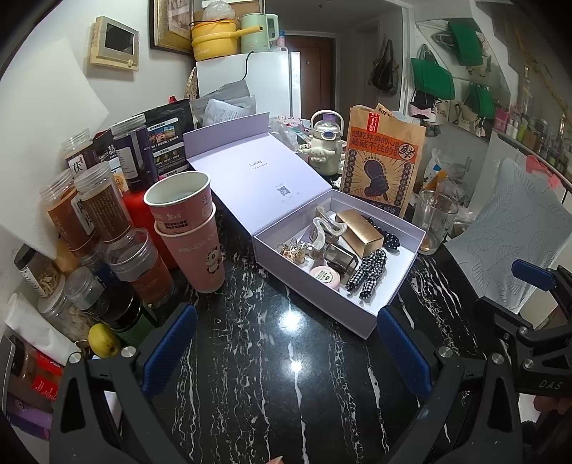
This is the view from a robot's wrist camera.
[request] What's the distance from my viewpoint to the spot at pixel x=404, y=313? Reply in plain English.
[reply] The spot at pixel x=404, y=313 lies at roughly 11.4 inches from the camera.
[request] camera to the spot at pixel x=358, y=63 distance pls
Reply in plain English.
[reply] The camera sees the spot at pixel x=358, y=63 at a depth of 85.4 inches.
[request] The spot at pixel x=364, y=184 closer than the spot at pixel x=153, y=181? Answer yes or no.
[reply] No
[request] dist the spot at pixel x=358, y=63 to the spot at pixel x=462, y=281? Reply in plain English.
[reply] As the crow flies, the spot at pixel x=358, y=63 to the spot at pixel x=462, y=281 is 126.7 inches.
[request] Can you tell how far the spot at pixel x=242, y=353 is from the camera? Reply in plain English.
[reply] Seen from the camera, the spot at pixel x=242, y=353 lies at a depth of 10.2 inches.
